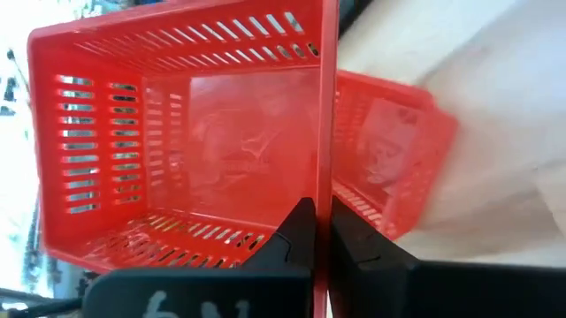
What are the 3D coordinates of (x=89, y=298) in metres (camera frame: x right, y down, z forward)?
(-0.025, 0.018, 0.036)

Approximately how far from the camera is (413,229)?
233 mm

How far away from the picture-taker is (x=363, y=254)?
0.062 m

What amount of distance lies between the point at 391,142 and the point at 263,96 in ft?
0.423

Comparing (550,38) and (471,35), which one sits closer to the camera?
(550,38)

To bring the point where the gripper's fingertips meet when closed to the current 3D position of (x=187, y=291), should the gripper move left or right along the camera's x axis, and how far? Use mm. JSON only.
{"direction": "left", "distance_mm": 22}

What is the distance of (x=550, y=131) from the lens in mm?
161

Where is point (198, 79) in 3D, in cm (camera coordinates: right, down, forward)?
(-5.8, -5.5, 19.2)

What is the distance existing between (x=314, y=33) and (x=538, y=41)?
0.146 m

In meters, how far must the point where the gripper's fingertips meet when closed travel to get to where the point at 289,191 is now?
0.065

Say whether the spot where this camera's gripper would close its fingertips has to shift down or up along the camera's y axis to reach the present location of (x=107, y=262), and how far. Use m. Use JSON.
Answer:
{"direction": "down", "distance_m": 0.038}

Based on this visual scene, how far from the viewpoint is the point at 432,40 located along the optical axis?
232 mm

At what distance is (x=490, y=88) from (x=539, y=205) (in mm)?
80

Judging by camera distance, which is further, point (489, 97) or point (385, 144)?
point (385, 144)

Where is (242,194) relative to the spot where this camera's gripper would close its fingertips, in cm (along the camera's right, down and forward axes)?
(-3.7, 0.4, 7.7)

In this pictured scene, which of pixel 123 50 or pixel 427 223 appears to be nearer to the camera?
pixel 123 50

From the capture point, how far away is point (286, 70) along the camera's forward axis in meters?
0.168

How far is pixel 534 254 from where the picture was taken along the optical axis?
6.41 inches

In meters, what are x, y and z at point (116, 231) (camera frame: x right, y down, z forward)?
(-0.113, 0.048, 0.190)

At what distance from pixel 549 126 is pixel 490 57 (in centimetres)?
6.0

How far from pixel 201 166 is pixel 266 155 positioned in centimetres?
5.1

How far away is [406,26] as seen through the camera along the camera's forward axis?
256mm

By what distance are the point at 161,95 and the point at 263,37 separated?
0.101 m

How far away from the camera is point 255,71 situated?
17.6cm

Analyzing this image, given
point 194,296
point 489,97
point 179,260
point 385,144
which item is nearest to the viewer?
point 194,296

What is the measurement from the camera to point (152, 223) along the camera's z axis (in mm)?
195

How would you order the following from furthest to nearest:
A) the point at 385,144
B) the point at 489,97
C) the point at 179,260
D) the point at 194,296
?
the point at 385,144, the point at 489,97, the point at 179,260, the point at 194,296
